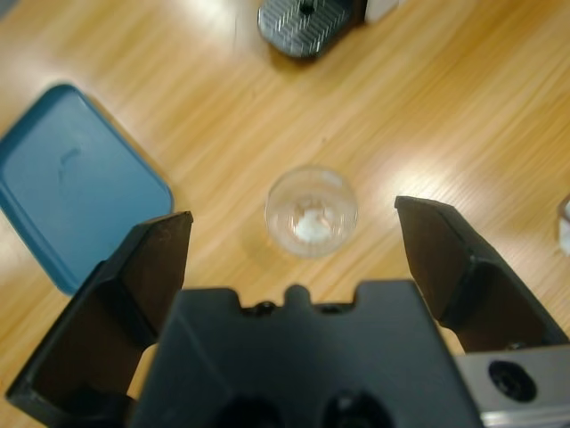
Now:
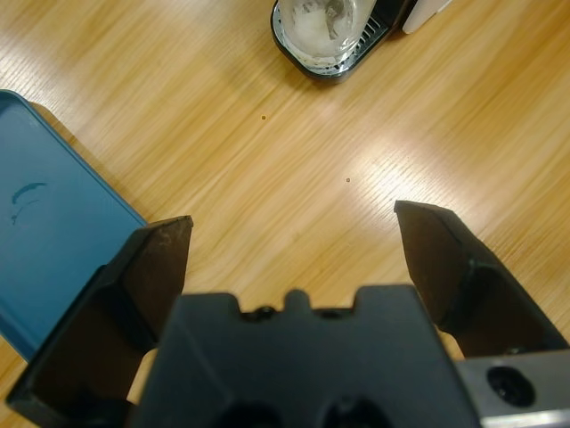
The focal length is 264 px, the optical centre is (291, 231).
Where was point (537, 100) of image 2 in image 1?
[498, 65]
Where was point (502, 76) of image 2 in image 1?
[462, 47]
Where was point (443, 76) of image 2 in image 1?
[406, 51]
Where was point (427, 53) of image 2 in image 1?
[392, 35]
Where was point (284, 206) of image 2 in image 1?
[268, 163]
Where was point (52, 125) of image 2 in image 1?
[97, 107]
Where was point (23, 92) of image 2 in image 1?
[78, 84]
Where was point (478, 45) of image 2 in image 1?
[438, 25]
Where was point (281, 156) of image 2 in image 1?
[267, 123]
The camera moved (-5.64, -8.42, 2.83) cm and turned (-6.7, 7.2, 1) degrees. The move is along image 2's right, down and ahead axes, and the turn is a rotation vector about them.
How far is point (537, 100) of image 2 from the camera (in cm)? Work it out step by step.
In image 1: (498, 65)
Lens distortion: too large to triangulate
Depth ≈ 24.8 cm
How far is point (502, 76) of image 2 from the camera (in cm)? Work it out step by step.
In image 1: (462, 47)
Lens distortion: small
With the camera's turn undone = (462, 47) rotated by (6.7, -7.2, -1) degrees = (428, 10)
Disparity in x = 428 - 502 = -74 px
Pixels from centre = 428 - 291 = 137 px
Depth = (focal length · move right - pixels from centre · move ahead) / disparity = (264 · (-5.64) - 137 · 2.83) / (-74) = (-1488.96 - 387.71) / (-74) = -1876.67 / (-74) = 25.4 cm
